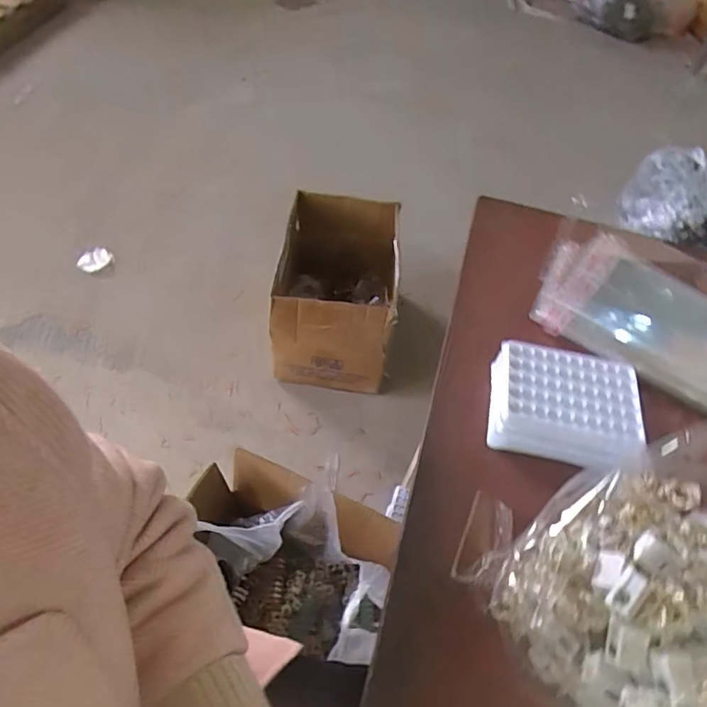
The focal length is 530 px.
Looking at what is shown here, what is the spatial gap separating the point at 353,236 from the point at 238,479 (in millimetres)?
713

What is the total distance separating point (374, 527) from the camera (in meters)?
0.876

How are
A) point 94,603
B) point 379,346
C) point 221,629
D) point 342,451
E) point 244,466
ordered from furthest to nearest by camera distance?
point 342,451 → point 379,346 → point 244,466 → point 221,629 → point 94,603

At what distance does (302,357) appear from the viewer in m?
1.245

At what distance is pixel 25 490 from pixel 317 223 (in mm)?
1227

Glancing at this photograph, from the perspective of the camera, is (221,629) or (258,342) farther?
(258,342)

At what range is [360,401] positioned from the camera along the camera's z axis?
135.9cm

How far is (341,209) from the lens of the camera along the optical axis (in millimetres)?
1345

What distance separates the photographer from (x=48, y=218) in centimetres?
165.1

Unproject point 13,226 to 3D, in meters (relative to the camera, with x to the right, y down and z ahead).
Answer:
(-1.040, -0.387, 1.618)

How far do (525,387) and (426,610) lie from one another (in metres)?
0.211

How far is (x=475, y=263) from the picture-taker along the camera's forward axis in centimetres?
62.8

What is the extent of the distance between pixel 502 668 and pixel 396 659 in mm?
76

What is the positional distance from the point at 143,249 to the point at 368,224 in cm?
77.1

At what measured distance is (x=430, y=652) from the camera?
391mm

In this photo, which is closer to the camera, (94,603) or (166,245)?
(94,603)

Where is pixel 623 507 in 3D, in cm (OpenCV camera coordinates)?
(18.5, 10.6, 36.4)

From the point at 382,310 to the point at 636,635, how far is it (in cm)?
84.2

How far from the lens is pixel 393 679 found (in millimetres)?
386

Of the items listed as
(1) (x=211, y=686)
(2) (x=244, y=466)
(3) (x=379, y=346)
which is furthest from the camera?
(3) (x=379, y=346)

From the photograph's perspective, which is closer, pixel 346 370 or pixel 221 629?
pixel 221 629

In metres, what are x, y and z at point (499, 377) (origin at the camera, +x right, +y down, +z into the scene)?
(0.139, 0.023, 0.506)

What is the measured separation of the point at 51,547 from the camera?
0.239 m
